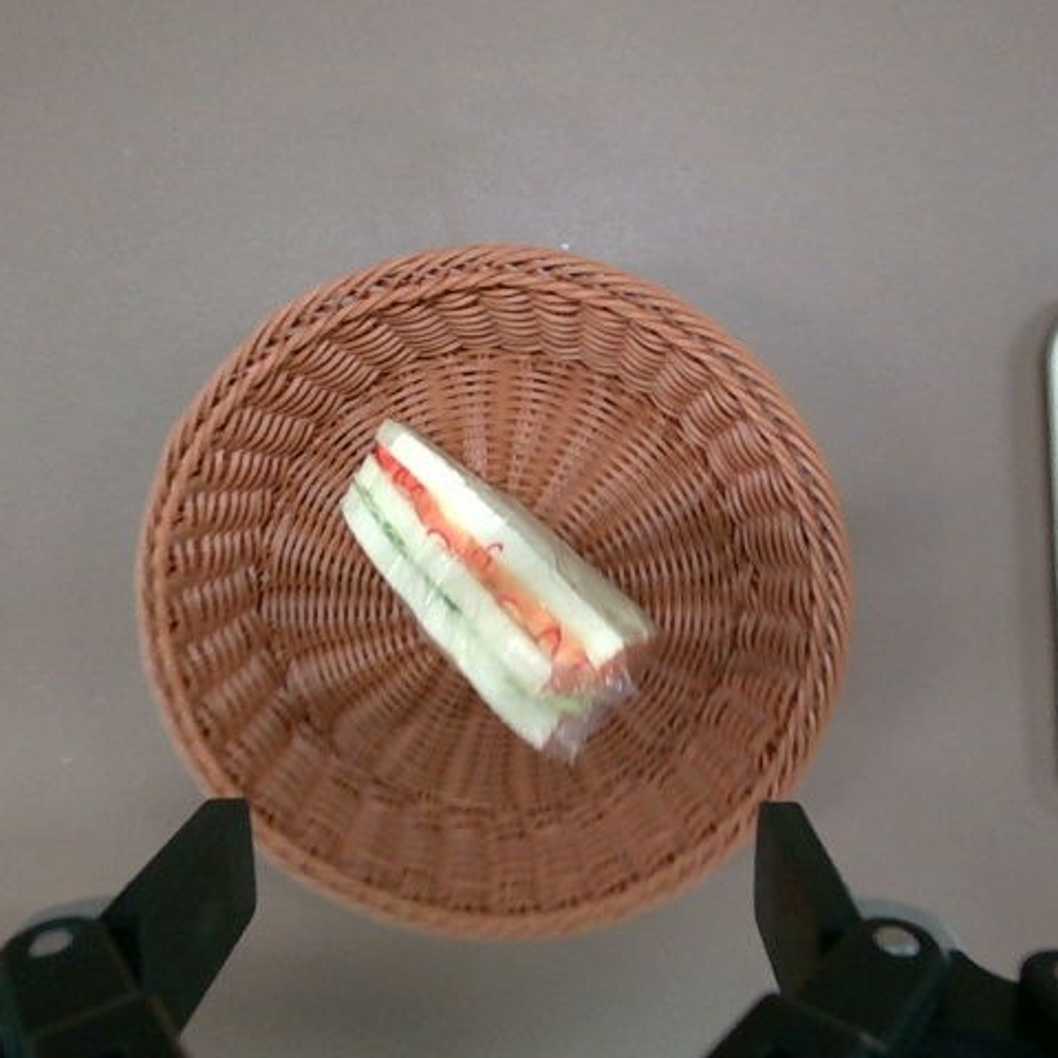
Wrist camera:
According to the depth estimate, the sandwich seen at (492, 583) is 11.9 in from the camera.
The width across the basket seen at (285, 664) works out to 11.4 in.
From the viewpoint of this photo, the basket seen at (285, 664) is 15.7 in away.
